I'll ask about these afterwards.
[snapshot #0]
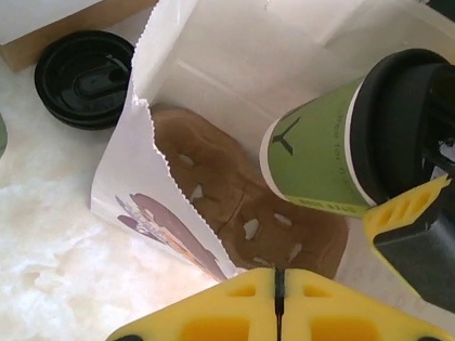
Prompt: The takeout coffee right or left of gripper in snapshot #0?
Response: right

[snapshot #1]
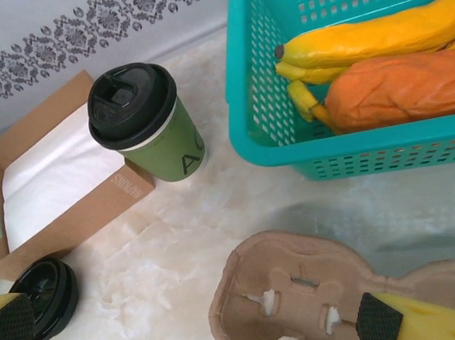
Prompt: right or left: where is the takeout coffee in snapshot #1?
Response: left

